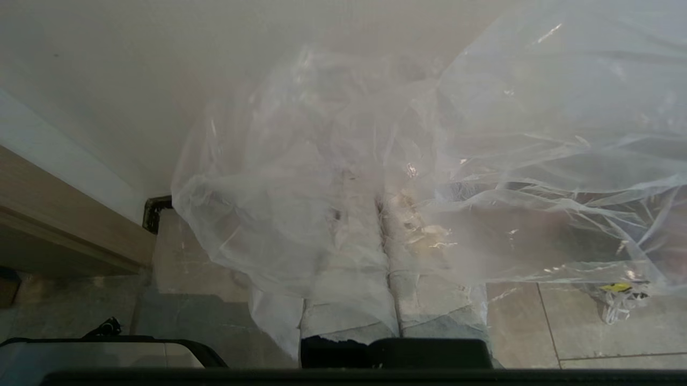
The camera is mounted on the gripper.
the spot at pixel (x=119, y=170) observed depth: 0.649m
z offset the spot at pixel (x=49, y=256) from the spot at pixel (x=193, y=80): 0.133m
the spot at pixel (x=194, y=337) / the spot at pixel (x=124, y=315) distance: 0.156m
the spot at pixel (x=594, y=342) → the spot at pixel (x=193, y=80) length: 0.785m
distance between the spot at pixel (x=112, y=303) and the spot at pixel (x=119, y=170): 0.273m
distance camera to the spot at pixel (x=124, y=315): 0.682m
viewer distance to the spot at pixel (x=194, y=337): 0.658m
